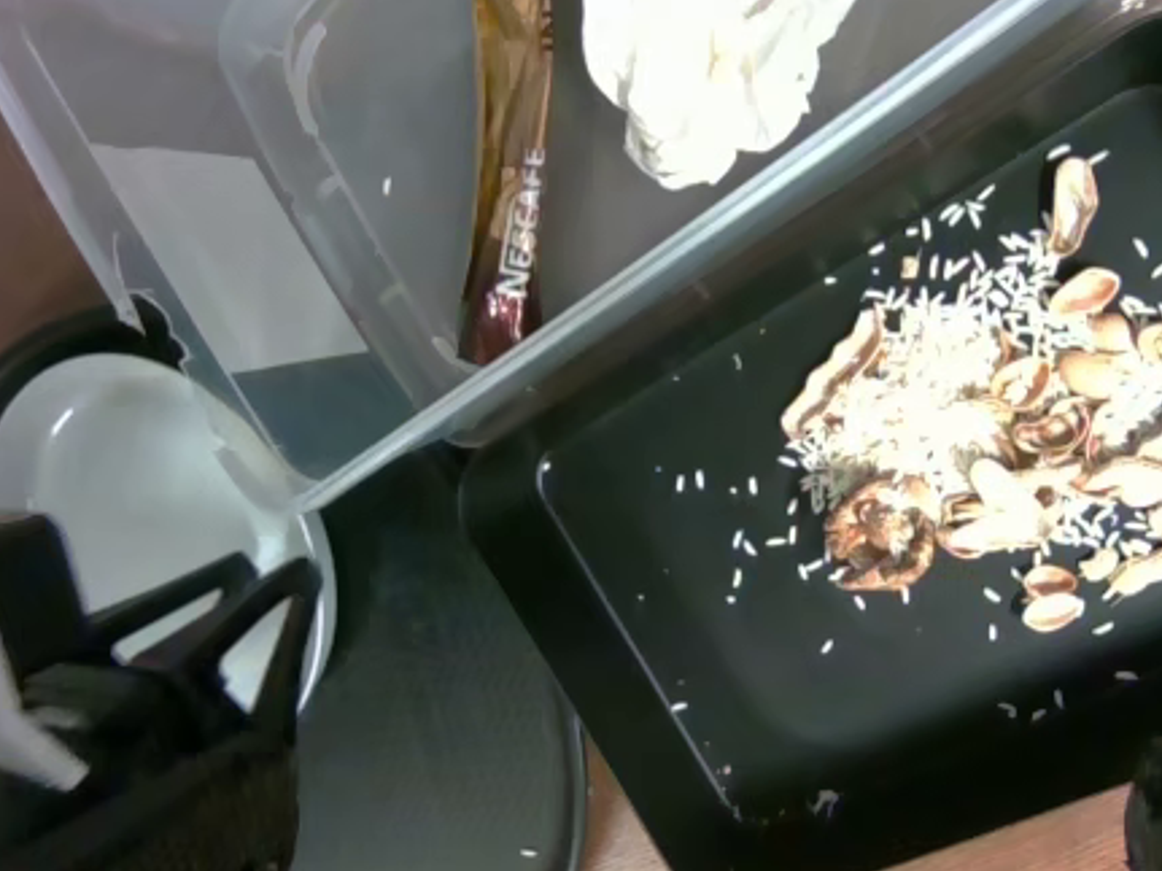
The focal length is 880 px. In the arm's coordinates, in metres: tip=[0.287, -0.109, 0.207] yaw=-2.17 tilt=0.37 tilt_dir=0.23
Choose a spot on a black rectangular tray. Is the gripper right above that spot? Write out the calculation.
Black rectangular tray: pixel (812, 761)
Where the gripper would land: (882, 456)
Offset right in the image ~ -0.022 m
Offset up in the image ~ -0.119 m
Image right, in the arm's axes = (cos(yaw), sin(yaw)) = (cos(-2.17), sin(-2.17)) = (-0.564, -0.826)
Image up, in the arm's axes = (-sin(yaw), cos(yaw)) = (0.826, -0.564)
Move = offset right * image right + offset up * image up = -0.022 * (-0.564, -0.826) + (-0.119) * (0.826, -0.564) = (-0.086, 0.085) m
New position = tip + move = (0.287, -0.109) + (-0.086, 0.085) = (0.201, -0.024) m
Length of the move = sqrt((-0.086)**2 + 0.085**2) = 0.121 m
Lined up (within 0.02 m)? 0.121 >= 0.02, so no
